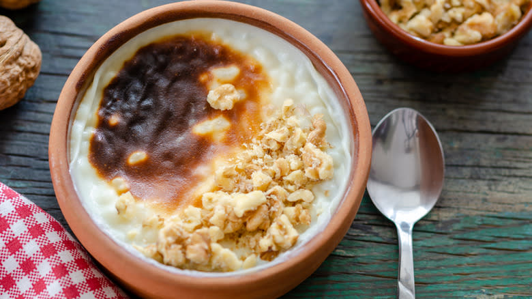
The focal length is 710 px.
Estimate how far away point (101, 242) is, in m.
0.226
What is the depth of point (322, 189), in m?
0.244
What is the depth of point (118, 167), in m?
0.245
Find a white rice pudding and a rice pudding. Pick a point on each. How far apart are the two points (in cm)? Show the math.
White rice pudding: at (278, 90), depth ≈ 25.8 cm
Rice pudding: at (200, 137), depth ≈ 25.3 cm
Difference across the image ≈ 3.3 cm
Depth difference = 25.8 - 25.3 = 0.5 cm
Total distance = √(difference across the image² + depth difference²) = √(3.3² + 0.5²) = 3.3 cm
